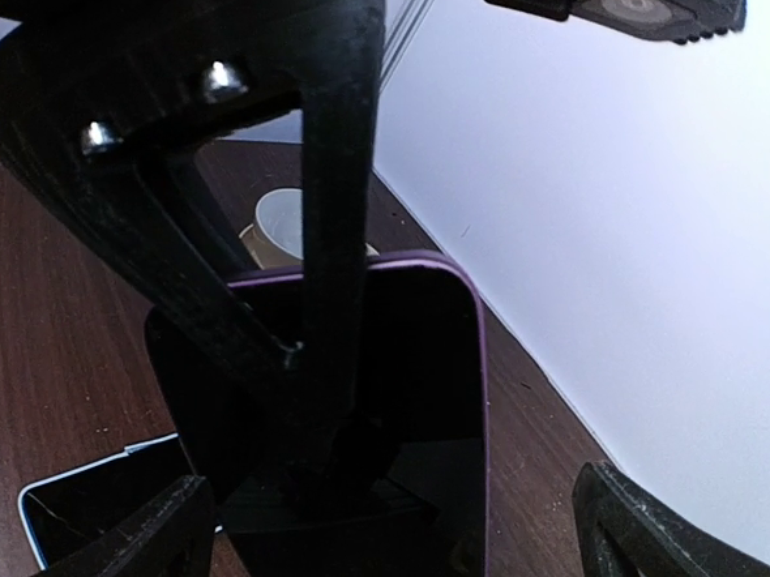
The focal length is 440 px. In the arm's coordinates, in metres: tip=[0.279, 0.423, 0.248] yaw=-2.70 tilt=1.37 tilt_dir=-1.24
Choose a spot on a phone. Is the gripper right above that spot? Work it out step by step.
Phone: at (422, 370)
Where the gripper would land: (386, 505)
Gap right in the picture: about -0.008 m, ignoring height (the point only appears right of the landing spot because of the viewpoint)
Gap up in the picture: about 0.015 m
Picture right, in the arm's axes = (cos(yaw), sin(yaw)) = (cos(-2.70), sin(-2.70)) = (-0.904, -0.427)
Picture up, in the arm's axes = (-sin(yaw), cos(yaw)) = (0.427, -0.904)
Move = gap right * picture right + gap up * picture up = -0.008 * (-0.904, -0.427) + 0.015 * (0.427, -0.904) = (0.014, -0.010) m
Goal = tip + move = (0.279, 0.423) + (0.014, -0.010) = (0.293, 0.413) m
Length of the move = sqrt(0.014^2 + (-0.010)^2) = 0.017 m
Lined up (within 0.02 m)? 0.017 < 0.02, so yes
